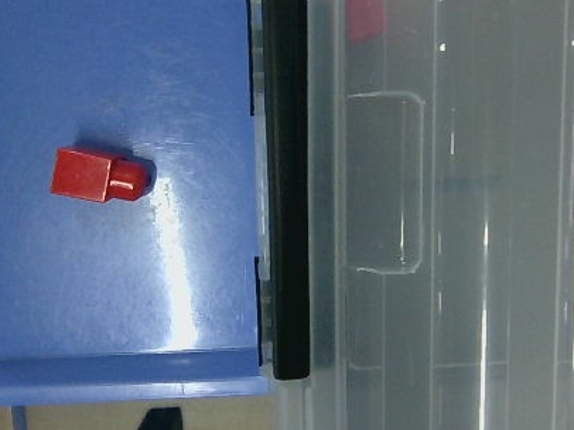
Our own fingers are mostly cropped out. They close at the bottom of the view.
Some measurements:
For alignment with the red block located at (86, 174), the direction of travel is left.
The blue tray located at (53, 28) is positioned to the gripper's left.
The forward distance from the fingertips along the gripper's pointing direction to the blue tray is 30.8 cm.
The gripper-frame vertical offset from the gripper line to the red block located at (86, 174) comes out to 3.0 cm up.
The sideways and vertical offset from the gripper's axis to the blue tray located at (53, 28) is 21.0 cm left and 12.8 cm up.
